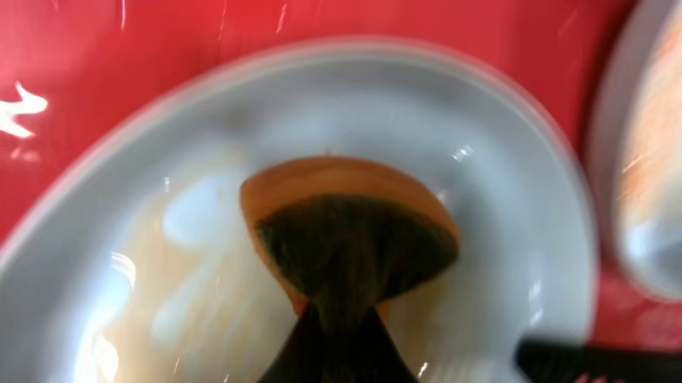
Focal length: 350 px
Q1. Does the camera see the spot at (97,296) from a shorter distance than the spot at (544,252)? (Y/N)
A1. Y

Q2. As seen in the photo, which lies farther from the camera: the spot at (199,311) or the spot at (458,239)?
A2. the spot at (458,239)

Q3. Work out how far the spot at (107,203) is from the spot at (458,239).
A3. approx. 0.106 m

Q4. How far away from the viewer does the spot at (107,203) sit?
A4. approx. 0.083 m

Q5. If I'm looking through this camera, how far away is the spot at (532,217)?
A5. approx. 0.126 m

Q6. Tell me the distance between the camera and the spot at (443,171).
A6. approx. 0.115 m

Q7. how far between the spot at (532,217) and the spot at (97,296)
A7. approx. 0.139 m

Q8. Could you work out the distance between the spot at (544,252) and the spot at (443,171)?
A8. approx. 0.054 m

